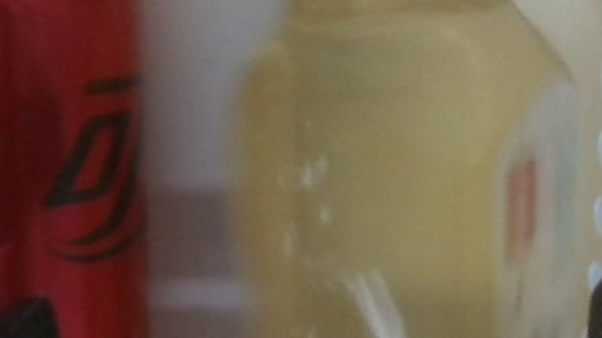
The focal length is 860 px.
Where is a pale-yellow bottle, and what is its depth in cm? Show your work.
Location: (411, 188)
Edge pixels: (240, 135), (576, 135)
Span in pixels = 576 − 240 = 336 px
Actual span ≈ 8.2 cm
Depth = focal length × actual span ÷ span in pixels = 860 × 8.2 ÷ 336 = 21.0 cm
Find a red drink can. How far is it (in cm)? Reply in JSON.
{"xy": [2, 152], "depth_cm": 18.3}
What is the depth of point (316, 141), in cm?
20.7
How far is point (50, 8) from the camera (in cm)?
18.2
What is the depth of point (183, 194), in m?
0.214
